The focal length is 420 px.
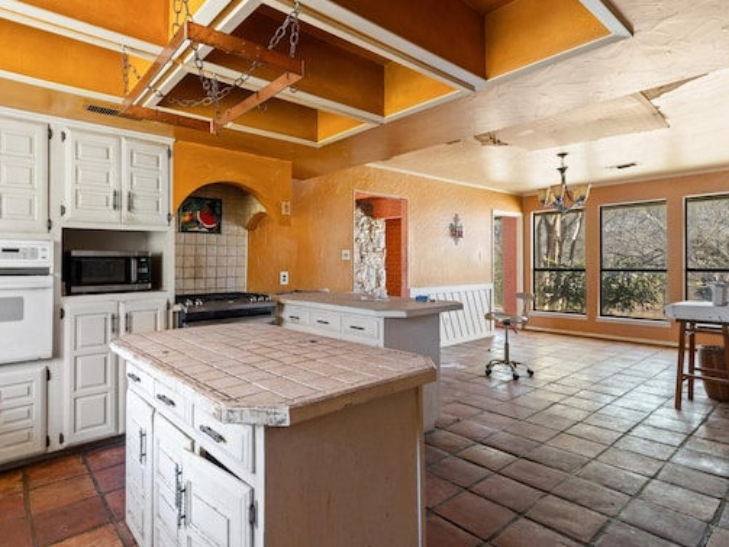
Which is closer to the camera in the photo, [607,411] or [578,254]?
[607,411]

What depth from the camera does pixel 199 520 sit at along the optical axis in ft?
4.15

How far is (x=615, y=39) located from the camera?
1.83 meters

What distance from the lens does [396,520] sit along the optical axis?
4.54 feet

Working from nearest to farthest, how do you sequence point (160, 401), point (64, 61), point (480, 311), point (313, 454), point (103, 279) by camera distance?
point (313, 454) < point (160, 401) < point (64, 61) < point (103, 279) < point (480, 311)

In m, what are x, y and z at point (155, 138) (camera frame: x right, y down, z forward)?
(-1.55, -1.00, 3.00)

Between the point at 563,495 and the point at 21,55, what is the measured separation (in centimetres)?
361

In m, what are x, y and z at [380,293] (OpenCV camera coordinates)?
(0.12, 0.17, 3.53)

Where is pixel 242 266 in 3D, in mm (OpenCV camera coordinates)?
(-1163, -71, 3929)

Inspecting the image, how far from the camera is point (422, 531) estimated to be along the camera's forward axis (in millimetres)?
1462

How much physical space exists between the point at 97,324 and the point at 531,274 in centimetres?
684

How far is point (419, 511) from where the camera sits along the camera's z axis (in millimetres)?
1459

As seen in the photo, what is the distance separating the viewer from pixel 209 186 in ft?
12.1

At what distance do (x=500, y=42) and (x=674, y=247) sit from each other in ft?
18.2

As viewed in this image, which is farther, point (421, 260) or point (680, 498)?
point (421, 260)

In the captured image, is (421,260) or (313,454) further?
(421,260)

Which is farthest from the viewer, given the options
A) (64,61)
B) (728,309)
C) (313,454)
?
(728,309)

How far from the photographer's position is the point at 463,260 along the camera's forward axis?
6607 millimetres

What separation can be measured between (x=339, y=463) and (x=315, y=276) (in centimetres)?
345

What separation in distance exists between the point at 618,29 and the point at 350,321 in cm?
219

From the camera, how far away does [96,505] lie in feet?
7.16

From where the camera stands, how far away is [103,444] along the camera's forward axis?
2898 millimetres

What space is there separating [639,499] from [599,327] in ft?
16.7
